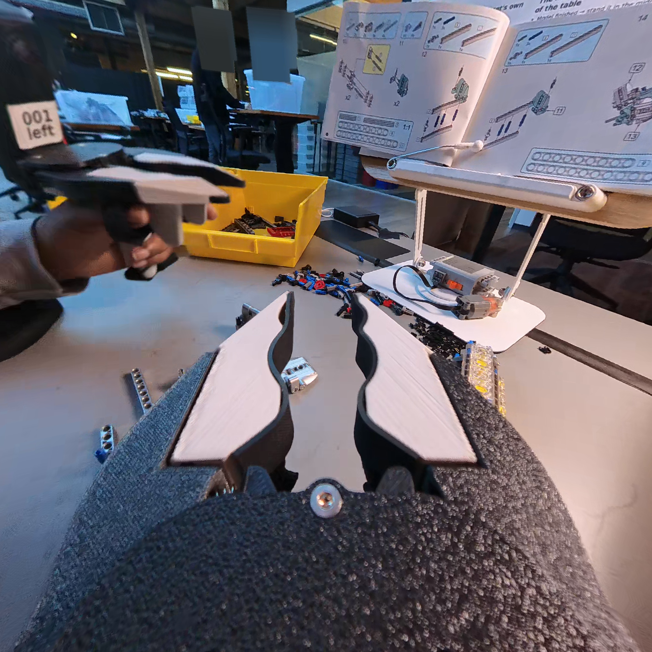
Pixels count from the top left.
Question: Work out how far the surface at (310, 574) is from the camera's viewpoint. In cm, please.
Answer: The depth is 4.3 centimeters.

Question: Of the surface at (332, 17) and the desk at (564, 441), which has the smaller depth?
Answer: The desk at (564, 441) is in front.

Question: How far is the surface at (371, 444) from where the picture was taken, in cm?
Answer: Somewhere near 7.2 centimeters.

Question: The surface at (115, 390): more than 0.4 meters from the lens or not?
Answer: no

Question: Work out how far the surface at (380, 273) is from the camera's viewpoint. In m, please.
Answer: That's 0.454 meters.

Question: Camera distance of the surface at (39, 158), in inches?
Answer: About 8.3 inches from the camera.

